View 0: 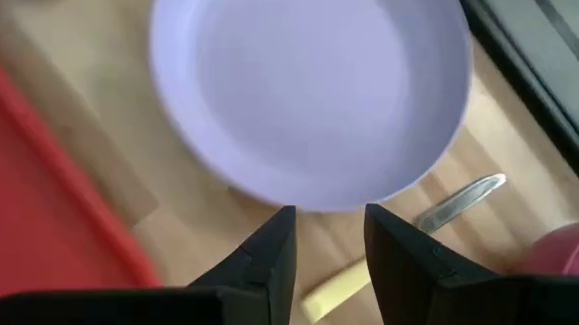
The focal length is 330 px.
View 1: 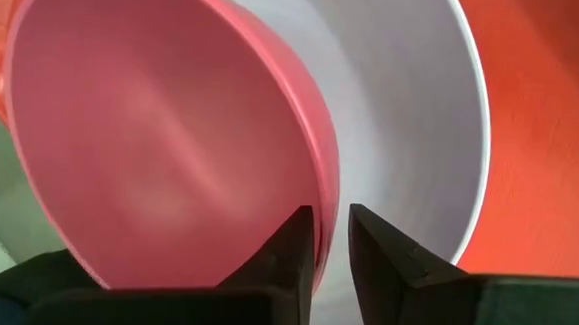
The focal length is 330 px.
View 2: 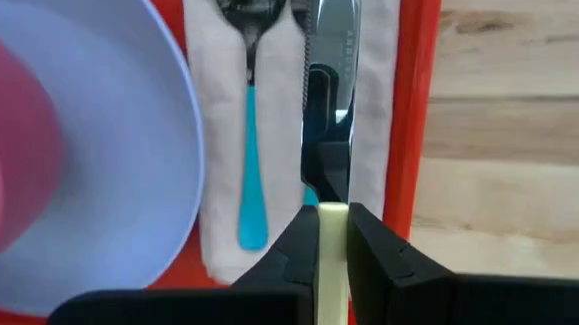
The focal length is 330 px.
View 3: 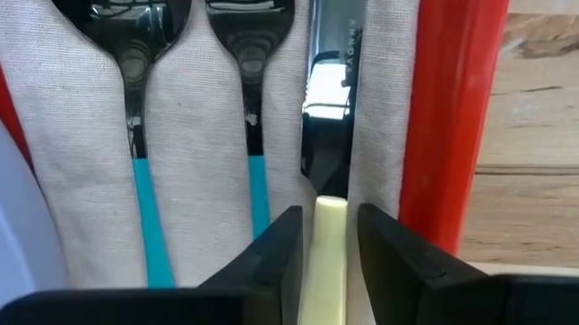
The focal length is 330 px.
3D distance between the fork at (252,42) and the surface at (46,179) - 8.2 centimeters.
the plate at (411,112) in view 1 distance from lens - 13.4 centimeters.
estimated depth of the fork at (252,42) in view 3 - 9.5 centimeters.
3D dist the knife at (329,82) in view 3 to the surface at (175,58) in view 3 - 4.7 centimeters.
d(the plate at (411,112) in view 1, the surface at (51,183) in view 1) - 16.5 centimeters.
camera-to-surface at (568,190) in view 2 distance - 20.5 centimeters.
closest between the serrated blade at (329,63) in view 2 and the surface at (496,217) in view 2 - The serrated blade at (329,63) in view 2.
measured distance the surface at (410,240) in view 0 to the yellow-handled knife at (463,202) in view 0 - 24.5 centimeters.
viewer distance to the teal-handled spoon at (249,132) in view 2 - 20.6 centimeters.
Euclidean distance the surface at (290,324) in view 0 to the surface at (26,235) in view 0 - 19.7 centimeters.
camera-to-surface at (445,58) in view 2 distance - 19.2 centimeters.
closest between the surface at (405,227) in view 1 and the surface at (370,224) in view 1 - The surface at (370,224) in view 1.
